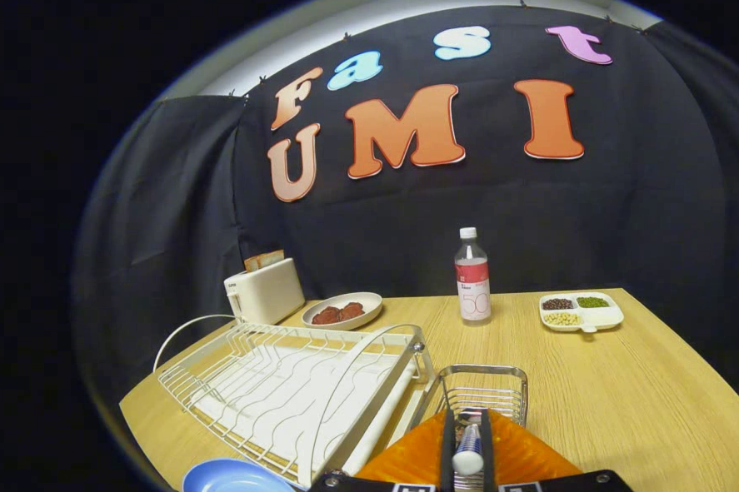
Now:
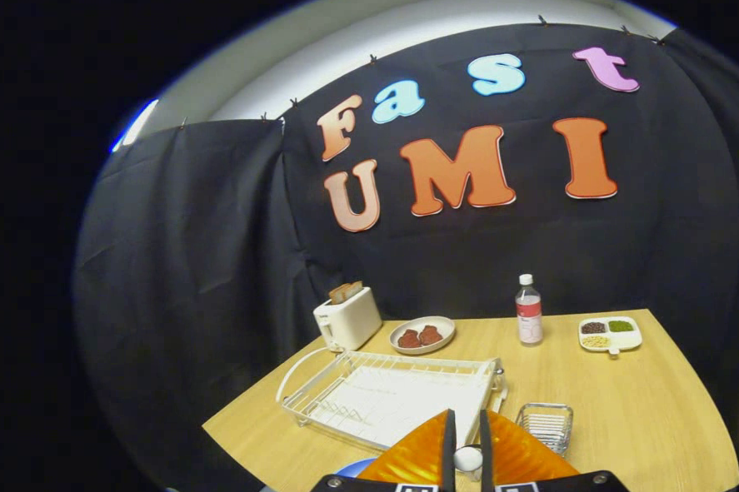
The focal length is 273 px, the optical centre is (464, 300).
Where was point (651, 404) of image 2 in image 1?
[655, 396]
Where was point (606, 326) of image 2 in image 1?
[574, 303]
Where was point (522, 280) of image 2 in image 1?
[463, 234]
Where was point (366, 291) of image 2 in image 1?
[286, 262]
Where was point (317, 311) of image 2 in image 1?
[228, 281]
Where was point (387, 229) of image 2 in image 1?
[322, 196]
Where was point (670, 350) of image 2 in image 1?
[661, 331]
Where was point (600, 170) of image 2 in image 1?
[564, 130]
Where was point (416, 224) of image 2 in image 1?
[353, 188]
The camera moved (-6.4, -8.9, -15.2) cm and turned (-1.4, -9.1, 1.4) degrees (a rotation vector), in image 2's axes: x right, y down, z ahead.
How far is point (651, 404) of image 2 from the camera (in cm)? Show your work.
In image 1: (655, 396)
Lens distortion: too large to triangulate
Depth ≈ 36.0 cm
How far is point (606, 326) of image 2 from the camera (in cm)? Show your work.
In image 1: (574, 303)
Lens distortion: too large to triangulate
Depth ≈ 62.7 cm
